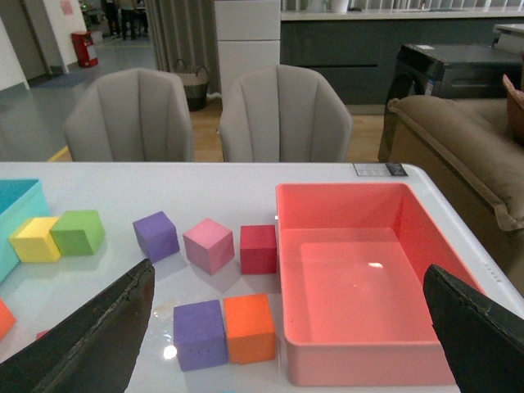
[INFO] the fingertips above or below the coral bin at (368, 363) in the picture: Above
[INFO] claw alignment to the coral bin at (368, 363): Right by 11.3 centimeters; down by 27.6 centimeters
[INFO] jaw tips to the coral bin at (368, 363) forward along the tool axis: 15.0 centimeters
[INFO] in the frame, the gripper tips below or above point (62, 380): Above
